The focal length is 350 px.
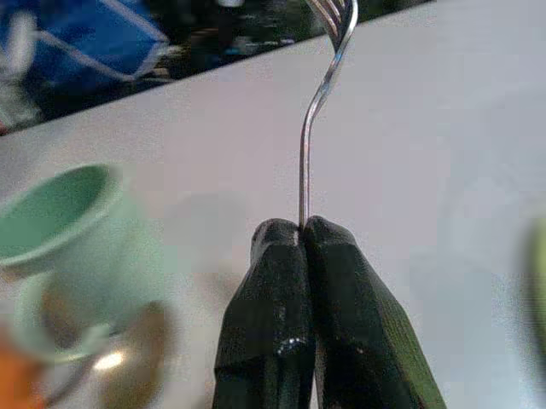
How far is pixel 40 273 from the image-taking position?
0.166 m

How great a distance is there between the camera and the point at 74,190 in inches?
8.64

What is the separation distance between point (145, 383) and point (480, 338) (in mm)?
164

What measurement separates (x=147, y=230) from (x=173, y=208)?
0.088 m

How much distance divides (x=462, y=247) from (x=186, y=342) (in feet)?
0.524

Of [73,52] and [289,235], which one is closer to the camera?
[289,235]

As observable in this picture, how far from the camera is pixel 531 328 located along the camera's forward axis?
0.151m

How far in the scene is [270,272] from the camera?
0.067 metres

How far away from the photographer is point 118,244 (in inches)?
7.35

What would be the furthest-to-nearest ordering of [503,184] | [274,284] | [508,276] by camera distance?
[503,184] > [508,276] > [274,284]

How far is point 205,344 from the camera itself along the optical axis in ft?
0.614

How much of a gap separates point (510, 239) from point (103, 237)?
0.703 ft

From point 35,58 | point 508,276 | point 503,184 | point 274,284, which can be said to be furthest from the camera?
point 35,58

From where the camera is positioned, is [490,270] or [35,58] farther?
[35,58]

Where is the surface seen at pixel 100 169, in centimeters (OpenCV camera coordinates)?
(-10.9, -2.1, 21.4)

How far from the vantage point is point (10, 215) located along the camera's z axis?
19.2cm

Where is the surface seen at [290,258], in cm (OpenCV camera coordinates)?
(0.3, 1.1, 7.1)

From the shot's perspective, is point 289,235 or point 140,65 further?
point 140,65

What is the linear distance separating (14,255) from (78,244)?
0.034 meters

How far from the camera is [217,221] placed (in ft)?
0.860

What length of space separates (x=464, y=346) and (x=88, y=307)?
0.622 feet

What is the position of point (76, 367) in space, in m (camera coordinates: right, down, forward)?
(-0.111, 0.091, 0.193)

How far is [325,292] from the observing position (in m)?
0.066
